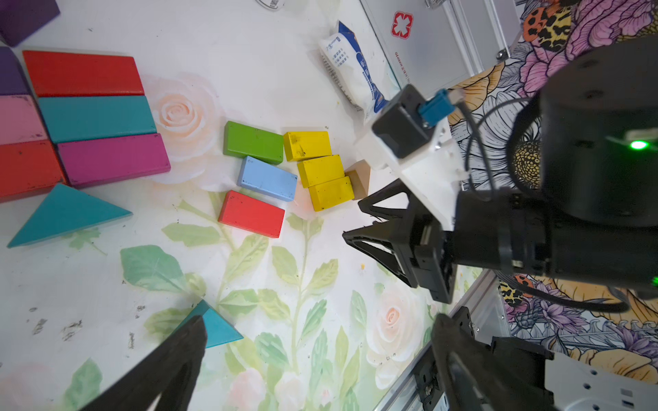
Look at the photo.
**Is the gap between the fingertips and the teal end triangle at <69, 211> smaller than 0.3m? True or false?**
true

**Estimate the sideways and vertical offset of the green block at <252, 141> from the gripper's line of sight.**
Depth aside, aligning with the green block at <252, 141> needs a move of 0.07m left and 0.03m up.

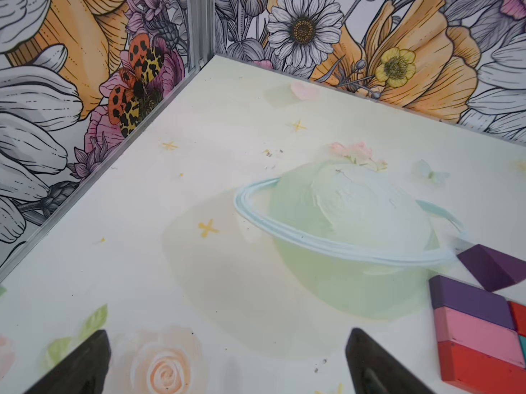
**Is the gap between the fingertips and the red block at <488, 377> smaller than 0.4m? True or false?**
true

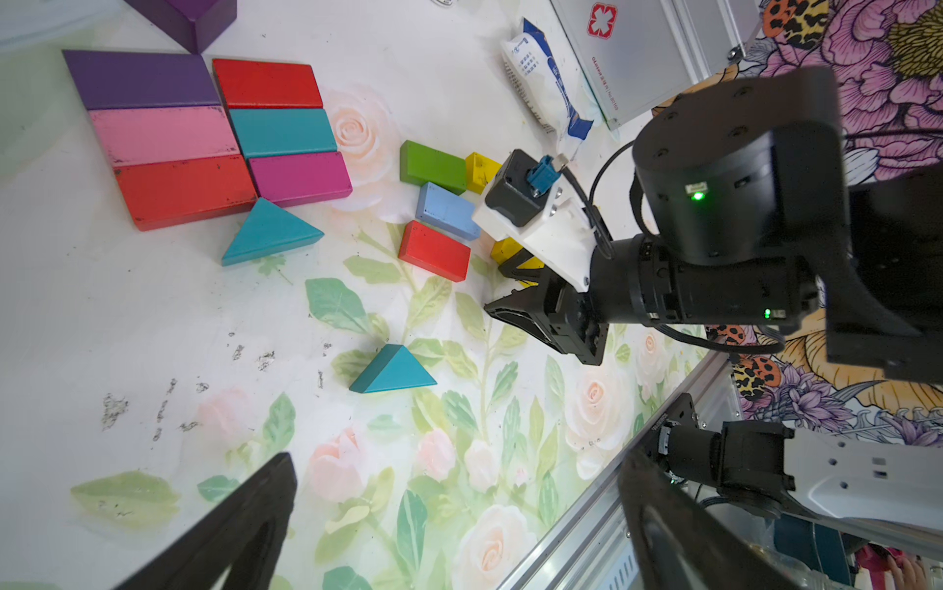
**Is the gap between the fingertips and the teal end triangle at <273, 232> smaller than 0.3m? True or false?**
true

